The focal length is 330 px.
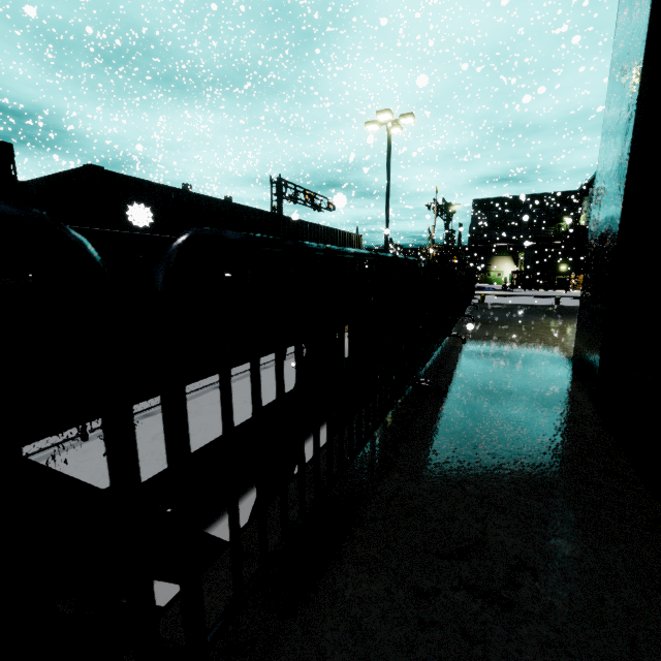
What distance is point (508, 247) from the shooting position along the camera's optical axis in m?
56.9

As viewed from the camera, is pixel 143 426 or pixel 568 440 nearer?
pixel 568 440

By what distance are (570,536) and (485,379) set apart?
5.69 ft

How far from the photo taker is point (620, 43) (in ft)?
8.86

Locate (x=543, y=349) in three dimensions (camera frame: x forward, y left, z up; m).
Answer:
(3.82, -2.46, -0.22)

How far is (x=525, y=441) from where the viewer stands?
177 cm

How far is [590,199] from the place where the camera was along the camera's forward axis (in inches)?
1891

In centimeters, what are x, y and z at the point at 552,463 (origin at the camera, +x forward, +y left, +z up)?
(157, -105, -63)

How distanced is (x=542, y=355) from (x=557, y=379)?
87 centimetres

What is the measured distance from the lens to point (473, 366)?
125 inches

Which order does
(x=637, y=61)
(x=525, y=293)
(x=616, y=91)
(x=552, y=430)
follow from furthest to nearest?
(x=525, y=293) > (x=616, y=91) > (x=637, y=61) > (x=552, y=430)

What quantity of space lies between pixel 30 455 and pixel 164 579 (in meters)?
3.81

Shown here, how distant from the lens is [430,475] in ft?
4.85

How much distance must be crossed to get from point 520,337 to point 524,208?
207 ft

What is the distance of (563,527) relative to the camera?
118 cm

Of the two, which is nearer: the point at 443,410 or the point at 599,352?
the point at 443,410

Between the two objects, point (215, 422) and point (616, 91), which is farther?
point (215, 422)

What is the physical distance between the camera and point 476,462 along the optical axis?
1.58 meters

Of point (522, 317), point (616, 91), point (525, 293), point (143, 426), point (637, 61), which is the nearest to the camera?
point (637, 61)

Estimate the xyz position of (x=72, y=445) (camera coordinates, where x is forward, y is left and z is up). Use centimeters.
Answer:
(480, 375, -167)

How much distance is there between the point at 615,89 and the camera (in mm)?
2734

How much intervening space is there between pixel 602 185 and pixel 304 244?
3293 mm

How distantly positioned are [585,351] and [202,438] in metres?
4.89
